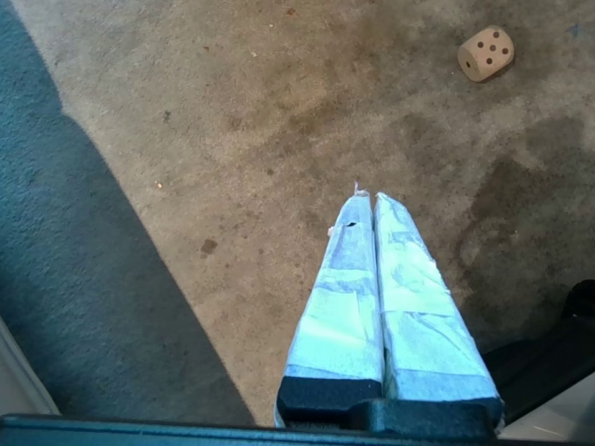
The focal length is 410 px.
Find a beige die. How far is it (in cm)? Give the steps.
Location: (486, 53)
Opposite edges: (474, 35), (497, 70)
Span in pixels = sqrt((497 - 474)^2 + (70 - 35)^2) = 42 px
Physical span ≈ 5.0 cm
Distance = focal length * physical span / span in pixels = 410 * 5.0 / 42 = 48.8 cm
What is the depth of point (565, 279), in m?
0.57
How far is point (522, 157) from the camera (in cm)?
55.0
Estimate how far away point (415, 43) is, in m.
0.53
